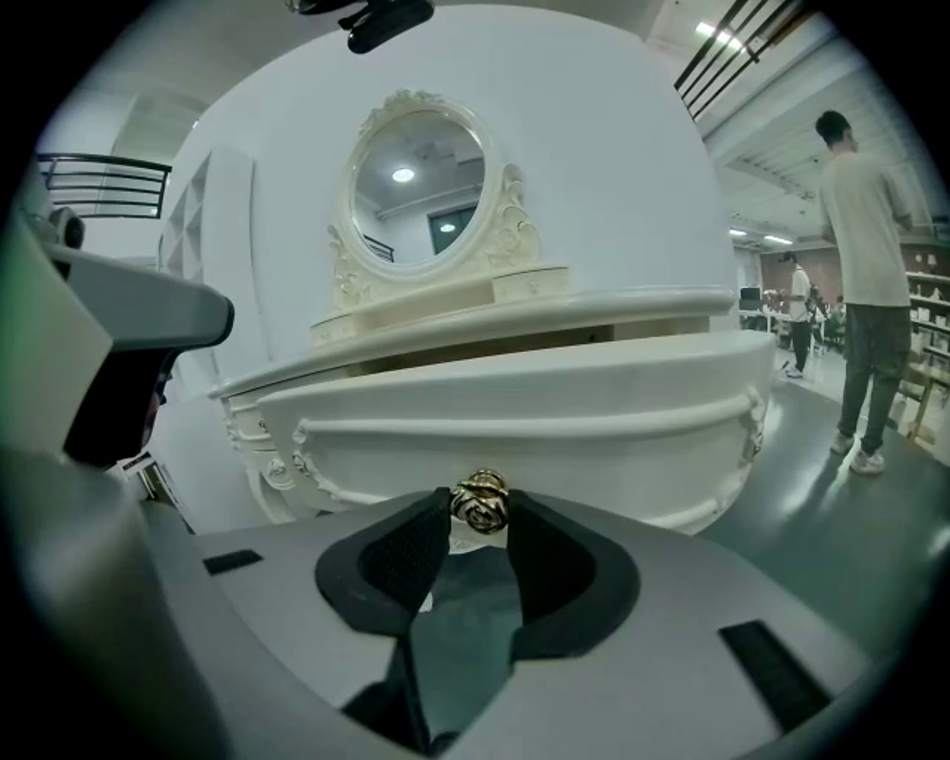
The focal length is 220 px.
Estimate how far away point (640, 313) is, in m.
0.17
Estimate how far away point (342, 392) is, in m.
0.12
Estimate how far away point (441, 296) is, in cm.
51.7
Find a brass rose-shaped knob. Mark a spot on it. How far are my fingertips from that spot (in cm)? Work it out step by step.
Where the fingertips would meet: at (465, 487), depth ≈ 10.7 cm
Brass rose-shaped knob: at (481, 500), depth ≈ 9.7 cm
Ahead = object depth - fingertip depth = 9.7 - 10.7 = -1.0 cm
Right of the fingertips ≈ 0.8 cm
Down from the fingertips ≈ 0.2 cm
Straight-line distance = sqrt(ahead^2 + right^2 + down^2) = sqrt((-1.0)^2 + 0.8^2 + 0.2^2) = 1.3 cm
